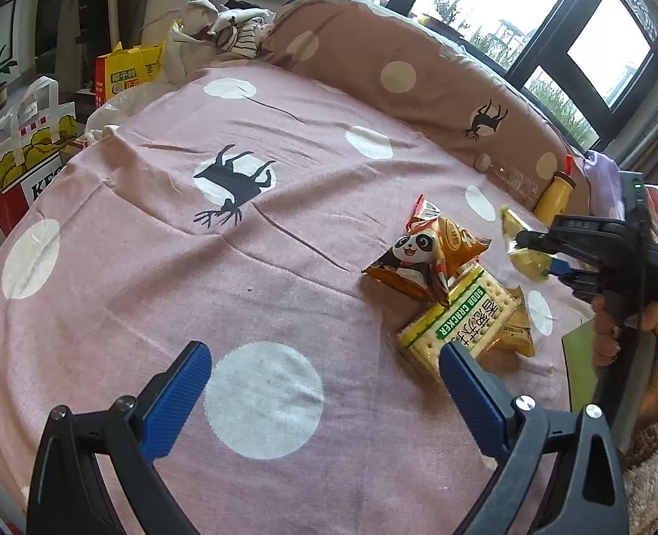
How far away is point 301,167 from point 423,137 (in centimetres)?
29.5

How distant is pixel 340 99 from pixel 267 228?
1.030ft

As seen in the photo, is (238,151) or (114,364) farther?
(238,151)

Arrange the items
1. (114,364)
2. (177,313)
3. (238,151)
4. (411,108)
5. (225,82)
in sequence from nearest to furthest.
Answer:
(114,364), (177,313), (238,151), (225,82), (411,108)

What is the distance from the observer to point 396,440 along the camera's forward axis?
0.15m

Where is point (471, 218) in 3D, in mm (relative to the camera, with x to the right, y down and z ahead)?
(194, -67, 342)

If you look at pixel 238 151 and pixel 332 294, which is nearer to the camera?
pixel 332 294

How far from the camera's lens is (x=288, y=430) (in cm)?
13.8

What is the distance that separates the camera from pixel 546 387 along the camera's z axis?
0.23 metres

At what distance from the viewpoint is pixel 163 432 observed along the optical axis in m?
0.06

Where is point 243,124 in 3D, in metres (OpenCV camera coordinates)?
(-0.092, -0.155, 0.264)

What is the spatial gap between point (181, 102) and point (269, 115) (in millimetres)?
110

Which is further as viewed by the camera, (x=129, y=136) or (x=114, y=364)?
(x=129, y=136)

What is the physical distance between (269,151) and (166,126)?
116 mm

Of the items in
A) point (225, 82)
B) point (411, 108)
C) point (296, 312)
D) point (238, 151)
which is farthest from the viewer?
point (411, 108)

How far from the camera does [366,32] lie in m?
0.38

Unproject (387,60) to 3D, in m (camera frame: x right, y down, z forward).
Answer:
(0.112, -0.393, 0.415)

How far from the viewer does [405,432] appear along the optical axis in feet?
0.53

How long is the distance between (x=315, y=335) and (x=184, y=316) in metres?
0.08

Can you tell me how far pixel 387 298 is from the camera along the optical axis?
8.56 inches

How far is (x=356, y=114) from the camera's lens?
376 millimetres

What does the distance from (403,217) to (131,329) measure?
26.0 centimetres

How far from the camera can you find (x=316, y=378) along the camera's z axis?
0.16m
